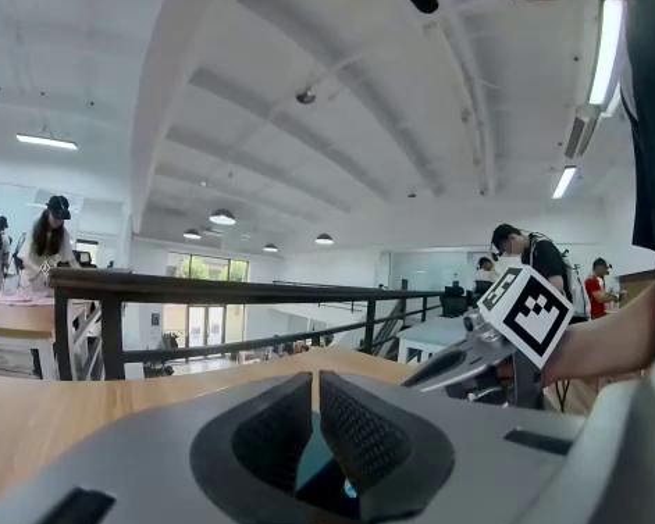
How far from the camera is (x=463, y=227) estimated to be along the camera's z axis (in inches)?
199.14

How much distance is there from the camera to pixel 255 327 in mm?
7869

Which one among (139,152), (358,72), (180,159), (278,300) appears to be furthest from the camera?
(180,159)

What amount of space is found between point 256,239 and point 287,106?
5278 mm

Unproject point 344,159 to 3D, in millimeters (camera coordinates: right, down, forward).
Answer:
(391, -2334, 4508)

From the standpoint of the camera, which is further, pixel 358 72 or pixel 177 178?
pixel 177 178

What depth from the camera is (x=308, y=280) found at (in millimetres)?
7497

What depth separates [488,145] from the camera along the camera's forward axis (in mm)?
2819

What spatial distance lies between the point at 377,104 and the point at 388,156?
5.522 ft

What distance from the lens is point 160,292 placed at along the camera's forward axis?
0.51m

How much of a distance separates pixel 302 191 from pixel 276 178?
2.869 ft

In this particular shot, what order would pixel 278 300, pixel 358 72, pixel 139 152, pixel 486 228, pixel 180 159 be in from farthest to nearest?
1. pixel 486 228
2. pixel 180 159
3. pixel 358 72
4. pixel 139 152
5. pixel 278 300

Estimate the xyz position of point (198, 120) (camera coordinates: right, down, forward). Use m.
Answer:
(-2.313, -2.605, 3.027)

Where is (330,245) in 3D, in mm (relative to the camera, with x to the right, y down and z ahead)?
(99, -582, 7302)

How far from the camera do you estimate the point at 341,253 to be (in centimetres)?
703.5

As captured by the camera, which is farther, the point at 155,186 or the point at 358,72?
the point at 155,186

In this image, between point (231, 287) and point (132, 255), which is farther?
point (132, 255)

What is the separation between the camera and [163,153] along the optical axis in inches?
143.38

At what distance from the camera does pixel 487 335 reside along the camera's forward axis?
0.18 m

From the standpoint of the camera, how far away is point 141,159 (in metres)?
1.93

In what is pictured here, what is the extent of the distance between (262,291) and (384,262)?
6.08 metres

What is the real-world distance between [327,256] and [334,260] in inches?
12.34

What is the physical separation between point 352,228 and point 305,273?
2.32 metres
